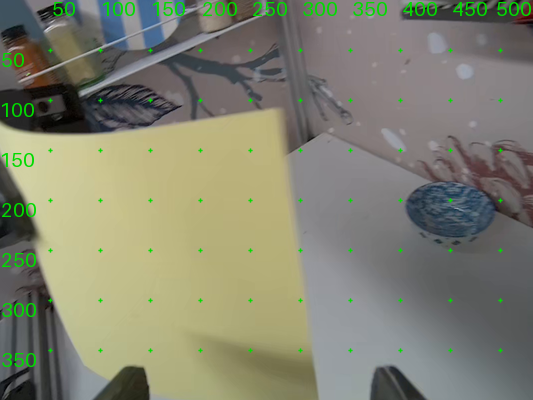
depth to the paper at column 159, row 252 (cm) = 9
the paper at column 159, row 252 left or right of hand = left
